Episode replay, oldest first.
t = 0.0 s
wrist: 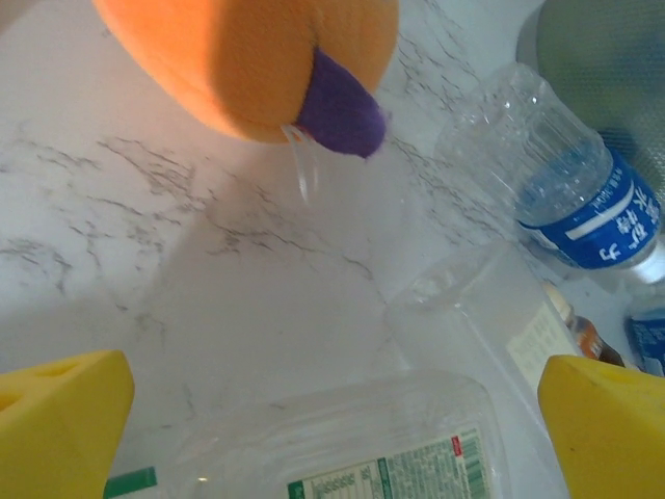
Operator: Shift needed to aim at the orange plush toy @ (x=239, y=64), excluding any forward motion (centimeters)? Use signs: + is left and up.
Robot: 2.9, 6.1
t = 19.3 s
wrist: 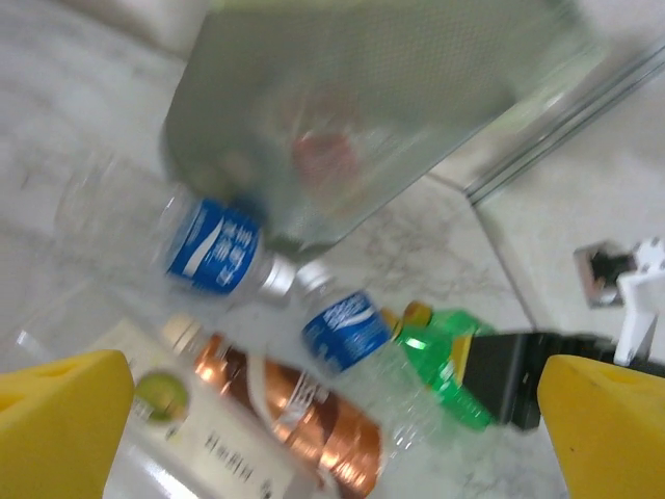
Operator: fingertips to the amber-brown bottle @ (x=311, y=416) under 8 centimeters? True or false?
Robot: false
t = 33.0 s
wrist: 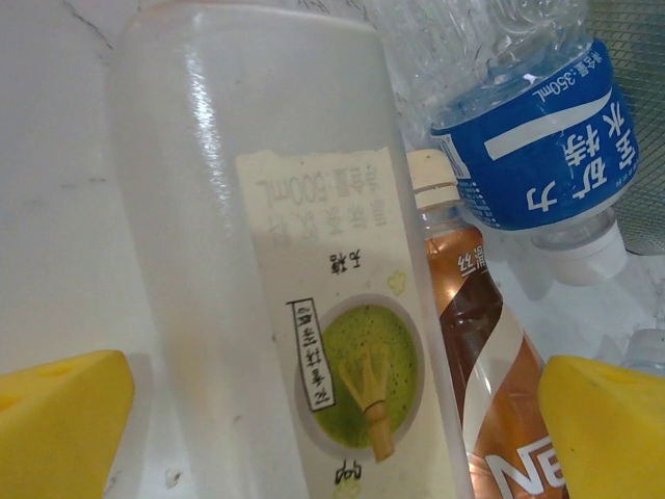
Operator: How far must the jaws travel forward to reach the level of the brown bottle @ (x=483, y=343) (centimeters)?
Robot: 2.1
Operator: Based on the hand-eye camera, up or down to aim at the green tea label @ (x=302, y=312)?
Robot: up
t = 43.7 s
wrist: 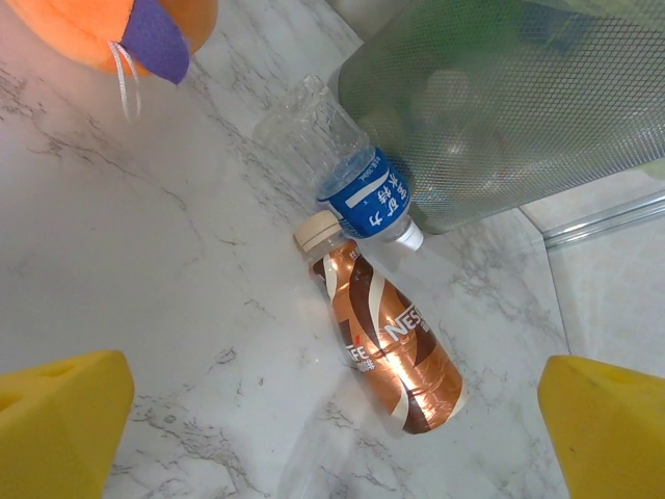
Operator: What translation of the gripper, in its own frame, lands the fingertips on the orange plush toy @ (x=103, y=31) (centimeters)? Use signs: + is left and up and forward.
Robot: 10.3, 6.8, 12.9
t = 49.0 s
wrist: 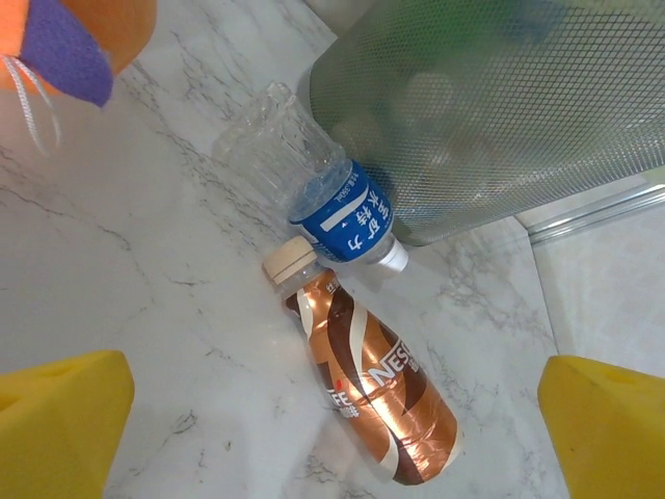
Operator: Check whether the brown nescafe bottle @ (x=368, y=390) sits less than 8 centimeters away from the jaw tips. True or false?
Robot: false
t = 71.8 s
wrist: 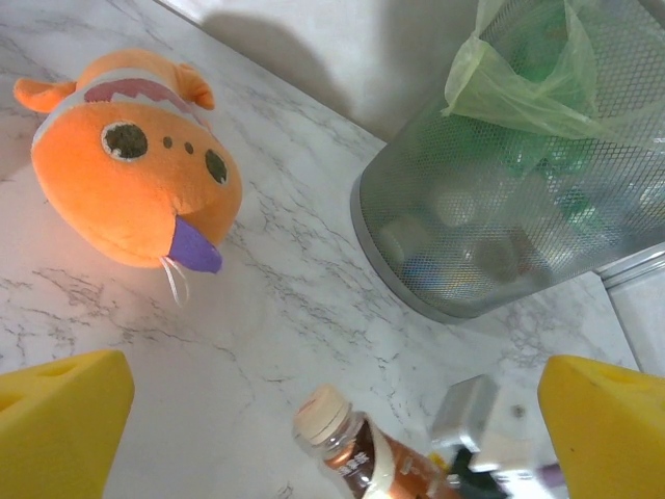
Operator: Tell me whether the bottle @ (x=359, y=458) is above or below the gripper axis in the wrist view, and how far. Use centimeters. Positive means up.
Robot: -14.8
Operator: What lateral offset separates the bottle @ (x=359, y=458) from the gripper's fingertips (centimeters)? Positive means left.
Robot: -1.4
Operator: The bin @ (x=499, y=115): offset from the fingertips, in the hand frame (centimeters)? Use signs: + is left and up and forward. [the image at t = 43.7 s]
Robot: -11.6, 1.2, 23.4
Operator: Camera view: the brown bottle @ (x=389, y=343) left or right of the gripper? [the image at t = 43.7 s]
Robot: right
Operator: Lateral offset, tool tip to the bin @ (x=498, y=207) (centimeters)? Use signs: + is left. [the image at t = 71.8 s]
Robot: -12.2
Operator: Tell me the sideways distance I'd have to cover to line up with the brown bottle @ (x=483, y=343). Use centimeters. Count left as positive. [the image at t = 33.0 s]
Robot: -4.3
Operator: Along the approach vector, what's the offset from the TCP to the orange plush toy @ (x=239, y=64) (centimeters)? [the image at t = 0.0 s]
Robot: 6.0
